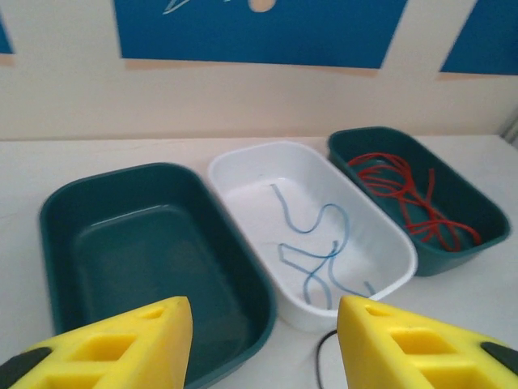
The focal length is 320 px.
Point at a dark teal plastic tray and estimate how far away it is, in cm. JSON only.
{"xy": [135, 237], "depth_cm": 36.9}
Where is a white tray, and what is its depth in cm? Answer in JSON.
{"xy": [248, 177], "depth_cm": 45.2}
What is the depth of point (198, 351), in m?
0.289
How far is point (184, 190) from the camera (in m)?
0.389
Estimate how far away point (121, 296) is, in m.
0.317
